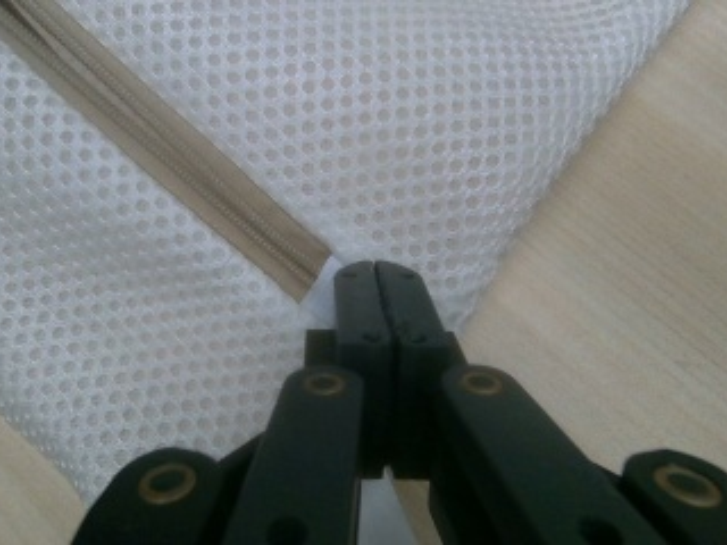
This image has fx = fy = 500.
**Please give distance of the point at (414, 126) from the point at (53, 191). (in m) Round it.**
0.07 m

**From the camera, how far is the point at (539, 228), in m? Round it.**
0.12 m

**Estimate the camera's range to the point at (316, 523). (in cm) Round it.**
5 cm

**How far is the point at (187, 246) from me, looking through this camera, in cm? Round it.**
9 cm

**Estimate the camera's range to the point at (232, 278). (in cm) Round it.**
9 cm

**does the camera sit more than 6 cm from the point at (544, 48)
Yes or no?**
Yes

